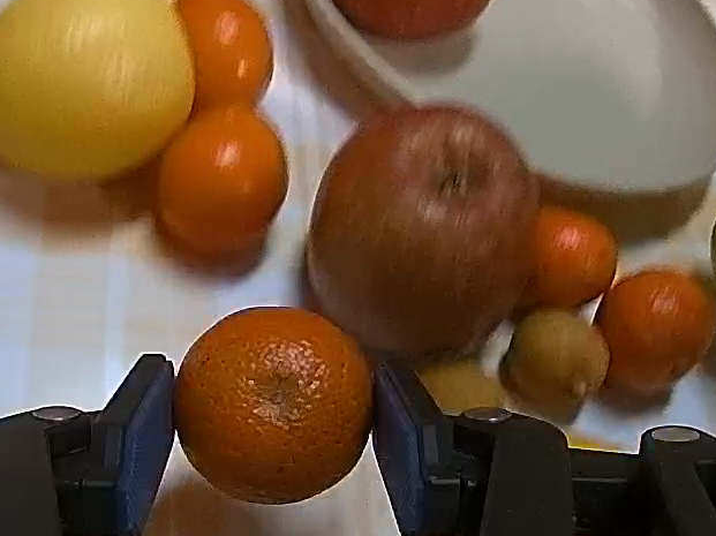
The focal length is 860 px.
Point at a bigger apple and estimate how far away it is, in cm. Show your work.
Position in the image: (423, 211)
Opposite edges: (312, 214), (529, 245)
Size in the image = √((529 − 312)² + (245 − 214)²) = 219 px
True size ≈ 5.5 cm
Depth = focal length × true size ÷ size in the image = 860 × 5.5 ÷ 219 = 21.6 cm
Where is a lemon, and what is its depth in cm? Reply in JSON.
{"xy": [77, 82], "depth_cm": 20.9}
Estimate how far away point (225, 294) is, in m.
0.235
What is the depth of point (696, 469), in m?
0.084
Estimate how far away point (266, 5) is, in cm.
31.1
